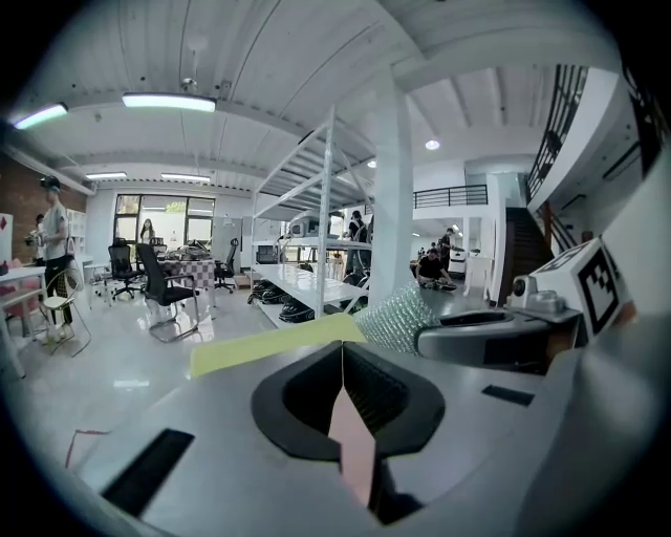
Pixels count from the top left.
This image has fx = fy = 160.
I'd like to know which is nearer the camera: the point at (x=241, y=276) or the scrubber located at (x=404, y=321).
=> The scrubber located at (x=404, y=321).
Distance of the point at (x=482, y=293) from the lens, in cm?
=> 297.3 cm.
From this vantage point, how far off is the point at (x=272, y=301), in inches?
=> 81.0 in.
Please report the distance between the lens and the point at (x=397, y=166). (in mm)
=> 1018 mm.
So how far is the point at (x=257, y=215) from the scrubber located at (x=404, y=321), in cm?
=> 259.7 cm.
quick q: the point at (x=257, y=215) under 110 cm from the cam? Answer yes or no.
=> No.
